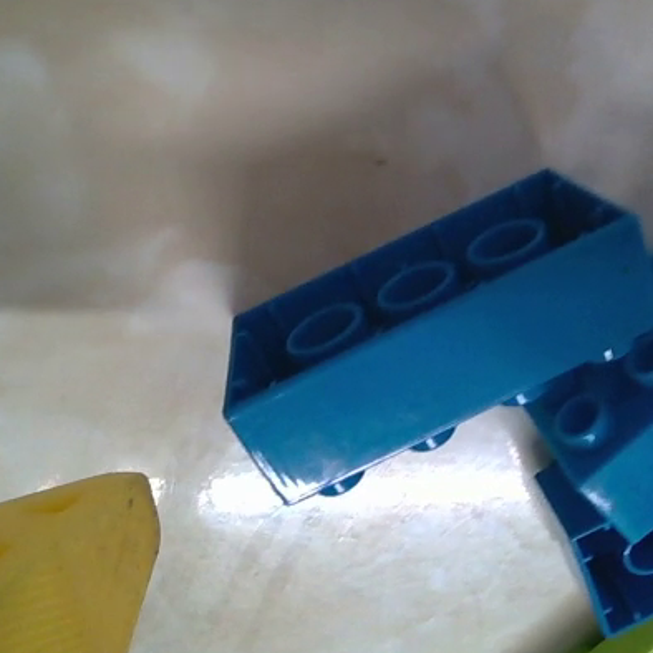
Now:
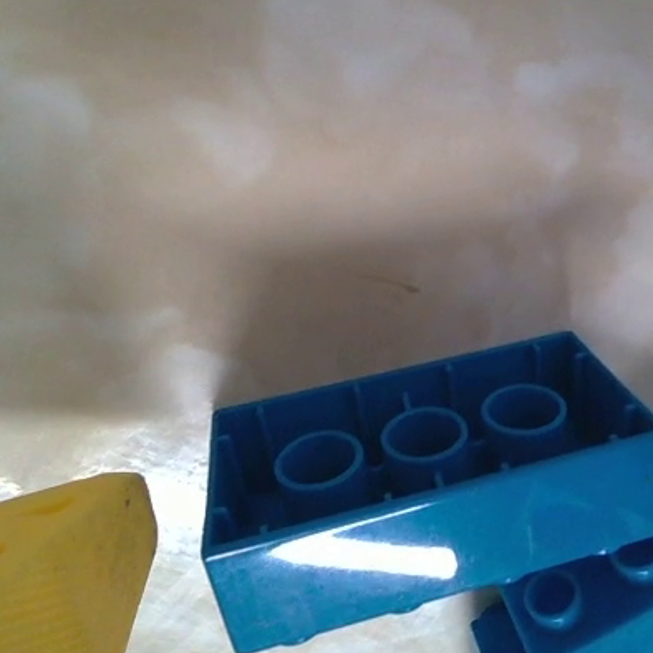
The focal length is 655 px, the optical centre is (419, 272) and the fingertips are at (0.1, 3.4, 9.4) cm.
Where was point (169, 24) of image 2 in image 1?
out of view
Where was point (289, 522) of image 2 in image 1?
[294, 372]
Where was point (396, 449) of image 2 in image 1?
[390, 302]
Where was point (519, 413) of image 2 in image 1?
[501, 245]
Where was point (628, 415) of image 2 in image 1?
[600, 215]
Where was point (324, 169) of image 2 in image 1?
[262, 66]
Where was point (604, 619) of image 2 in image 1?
[631, 427]
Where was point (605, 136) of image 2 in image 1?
out of view
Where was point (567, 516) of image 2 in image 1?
[557, 318]
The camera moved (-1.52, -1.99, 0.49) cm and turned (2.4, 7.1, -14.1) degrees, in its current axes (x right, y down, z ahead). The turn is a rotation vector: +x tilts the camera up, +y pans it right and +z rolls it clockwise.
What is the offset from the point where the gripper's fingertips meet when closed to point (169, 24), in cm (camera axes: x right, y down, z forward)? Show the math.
In image 1: out of view, so can't triangulate
Depth by eye ≈ 8.4 cm
Right of the camera = (x - centre x) * depth / focal length = (169 - 419) * 8.4 / 655 = -3.2 cm
Down from the camera = (y - centre y) * depth / focal length = (24 - 272) * 8.4 / 655 = -3.2 cm
Offset = (right, down, depth) - fingertips = (-3.2, -3.2, 8.4) - (0.1, 3.4, 9.4) = (-3.3, -6.6, -1.0) cm
Would closing now pinch that exact spot? no
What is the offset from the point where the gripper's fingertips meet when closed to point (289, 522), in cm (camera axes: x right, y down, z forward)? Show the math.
In image 1: (294, 372)
Lens distortion: small
With the camera's turn undone = (294, 372) rotated by (-2.4, -7.1, 14.1) degrees = (182, 359)
Parallax in y = 359 - 522 = -163 px
Pixels from centre = 359 - 272 = 87 px
Depth = (focal length * move down - pixels from centre * move ahead) / parallax = (655 * (-1.99) - 87 * 0.49) / (-163) = (-1303.45 - 42.63) / (-163) = -1346.08 / (-163) = 8.3 cm
Right of the camera = (x - centre x) * depth / focal length = (289 - 419) * 8.3 / 655 = -1.6 cm
Down from the camera = (y - centre y) * depth / focal length = (522 - 272) * 8.3 / 655 = 3.2 cm
Offset = (right, down, depth) - fingertips = (-1.6, 3.2, 8.3) - (0.1, 3.4, 9.4) = (-1.7, -0.2, -1.1) cm
Would closing now pinch that exact spot? yes
